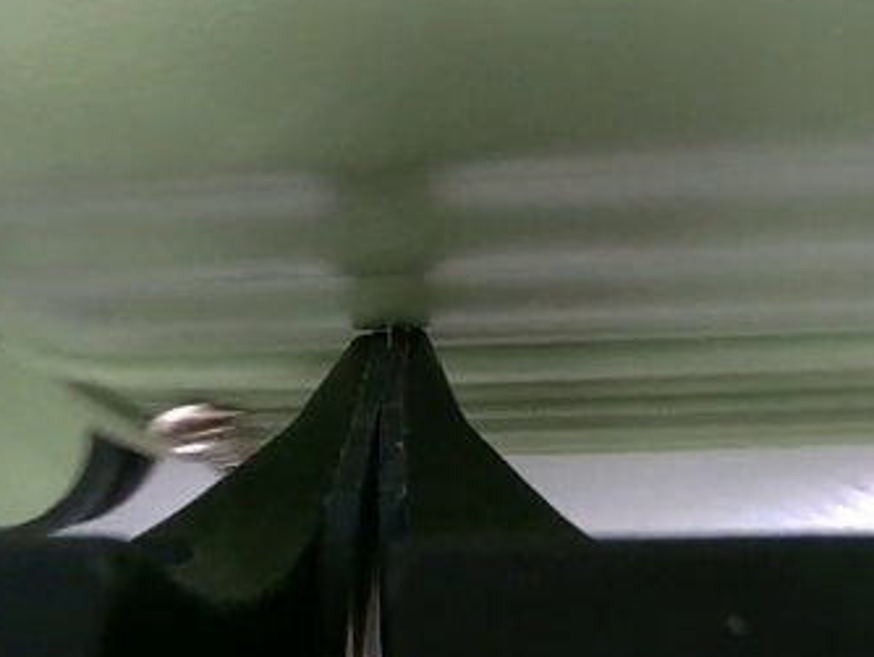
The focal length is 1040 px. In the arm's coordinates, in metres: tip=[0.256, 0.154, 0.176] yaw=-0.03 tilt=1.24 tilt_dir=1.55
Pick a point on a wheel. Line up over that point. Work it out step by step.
Wheel: pixel (1, 454)
Going straight down, the gripper lands at: (392, 353)
Gap right in the picture ≈ -0.107 m
Gap up in the picture ≈ 0.003 m
Picture right, in the arm's axes = (cos(yaw), sin(yaw)) = (cos(-0.03), sin(-0.03)) = (1.000, -0.030)
Picture up, in the arm's axes = (-sin(yaw), cos(yaw)) = (0.030, 1.000)
Move = gap right × picture right + gap up × picture up = -0.107 × (1.000, -0.030) + 0.003 × (0.030, 1.000) = (-0.107, 0.006) m
Goal = tip + move = (0.256, 0.154) + (-0.107, 0.006) = (0.149, 0.160) m
Length of the move = √((-0.107)² + 0.006²) = 0.107 m
Already lined up (within 0.02 m)? 0.107 ≥ 0.02, so no
